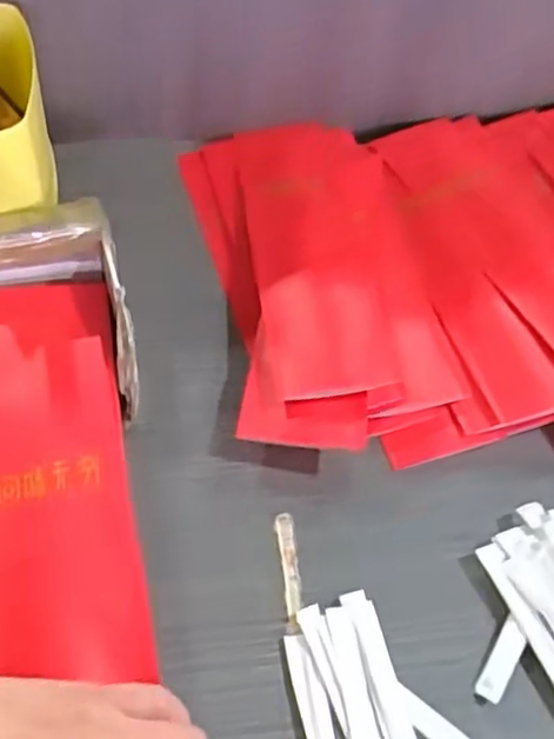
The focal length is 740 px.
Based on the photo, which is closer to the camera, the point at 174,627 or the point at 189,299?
the point at 174,627

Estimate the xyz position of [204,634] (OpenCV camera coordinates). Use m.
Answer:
(-0.038, 0.136, 0.391)

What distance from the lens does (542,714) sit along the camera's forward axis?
14.98 inches

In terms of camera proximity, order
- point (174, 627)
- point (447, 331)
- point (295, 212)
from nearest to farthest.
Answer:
point (174, 627) < point (447, 331) < point (295, 212)

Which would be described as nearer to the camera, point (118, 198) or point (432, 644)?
point (432, 644)

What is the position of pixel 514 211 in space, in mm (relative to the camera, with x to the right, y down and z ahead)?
(174, -116, 532)

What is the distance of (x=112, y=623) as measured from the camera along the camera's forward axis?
1.307ft

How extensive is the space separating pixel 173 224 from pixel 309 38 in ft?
0.631

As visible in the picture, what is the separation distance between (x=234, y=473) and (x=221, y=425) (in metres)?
0.031

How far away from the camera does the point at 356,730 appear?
14.47 inches

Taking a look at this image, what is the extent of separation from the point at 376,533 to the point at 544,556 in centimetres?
9.0

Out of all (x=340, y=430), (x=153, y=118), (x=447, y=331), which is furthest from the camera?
(x=153, y=118)

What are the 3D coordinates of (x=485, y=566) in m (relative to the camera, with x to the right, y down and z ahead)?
(0.115, 0.108, 0.416)

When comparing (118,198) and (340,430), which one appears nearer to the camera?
(340,430)

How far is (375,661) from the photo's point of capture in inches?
15.18

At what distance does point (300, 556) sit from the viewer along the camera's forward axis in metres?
0.418

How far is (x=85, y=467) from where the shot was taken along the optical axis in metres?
0.388

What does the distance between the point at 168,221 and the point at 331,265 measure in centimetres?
15.1

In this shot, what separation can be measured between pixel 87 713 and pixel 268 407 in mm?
195

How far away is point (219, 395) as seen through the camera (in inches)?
18.39

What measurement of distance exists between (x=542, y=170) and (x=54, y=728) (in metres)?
0.478

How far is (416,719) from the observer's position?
372 mm

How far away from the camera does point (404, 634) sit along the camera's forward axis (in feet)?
1.299
